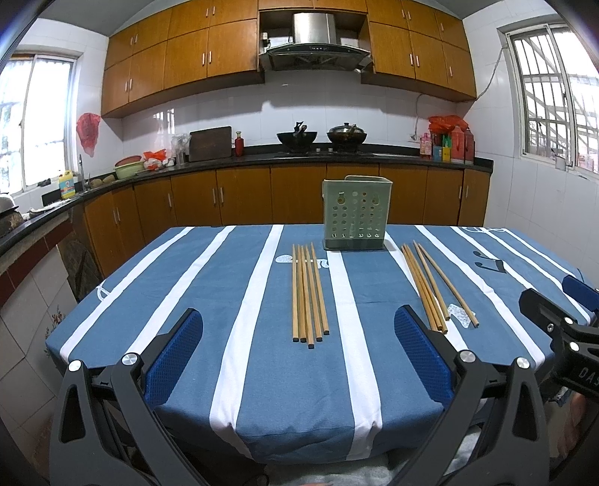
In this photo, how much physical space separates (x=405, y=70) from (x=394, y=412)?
2.136 m

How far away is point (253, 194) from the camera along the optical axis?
1.550 meters

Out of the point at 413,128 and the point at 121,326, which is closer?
the point at 121,326

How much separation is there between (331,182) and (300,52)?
1.562 m

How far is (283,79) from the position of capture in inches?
67.17

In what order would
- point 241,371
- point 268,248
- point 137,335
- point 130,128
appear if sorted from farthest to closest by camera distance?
point 130,128
point 268,248
point 137,335
point 241,371

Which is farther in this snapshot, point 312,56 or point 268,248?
point 312,56

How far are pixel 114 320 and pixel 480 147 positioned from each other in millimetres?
2616

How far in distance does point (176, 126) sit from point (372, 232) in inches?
87.10

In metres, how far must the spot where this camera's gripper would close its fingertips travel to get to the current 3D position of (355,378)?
0.133

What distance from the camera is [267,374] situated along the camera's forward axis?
20.6 centimetres

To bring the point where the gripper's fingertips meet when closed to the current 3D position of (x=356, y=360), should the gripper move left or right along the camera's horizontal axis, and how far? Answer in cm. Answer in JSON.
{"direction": "right", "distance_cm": 6.2}

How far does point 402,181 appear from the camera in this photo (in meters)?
1.535

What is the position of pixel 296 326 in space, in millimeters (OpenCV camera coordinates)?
(-3, 101, 267)

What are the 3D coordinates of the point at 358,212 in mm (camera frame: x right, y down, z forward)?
(116, -58, 435)

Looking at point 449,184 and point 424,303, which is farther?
point 449,184

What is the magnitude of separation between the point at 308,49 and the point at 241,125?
91.9 centimetres

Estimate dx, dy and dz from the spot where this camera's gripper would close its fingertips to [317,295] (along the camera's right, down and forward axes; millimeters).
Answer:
(28, 43, 199)

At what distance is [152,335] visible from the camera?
0.239 meters

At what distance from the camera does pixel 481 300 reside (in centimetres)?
27.7

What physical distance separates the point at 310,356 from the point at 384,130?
86.45 inches

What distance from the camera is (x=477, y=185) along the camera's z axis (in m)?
1.529

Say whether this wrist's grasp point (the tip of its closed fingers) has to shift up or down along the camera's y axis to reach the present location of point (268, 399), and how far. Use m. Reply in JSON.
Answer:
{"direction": "down", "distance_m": 0.112}

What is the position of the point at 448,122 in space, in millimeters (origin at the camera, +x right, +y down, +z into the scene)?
(1449, -1166, 1659)

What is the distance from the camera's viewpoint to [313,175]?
151.3 cm

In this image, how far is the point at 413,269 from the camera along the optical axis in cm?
37.9

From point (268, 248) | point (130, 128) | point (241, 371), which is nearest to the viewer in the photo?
point (241, 371)
